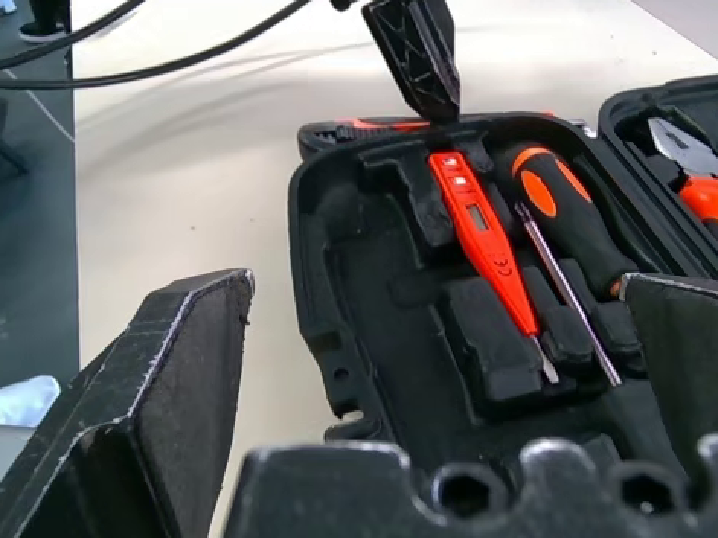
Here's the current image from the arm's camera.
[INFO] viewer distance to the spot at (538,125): 11 inches
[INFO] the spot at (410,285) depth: 10 inches
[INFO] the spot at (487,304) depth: 8 inches
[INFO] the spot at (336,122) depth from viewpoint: 12 inches
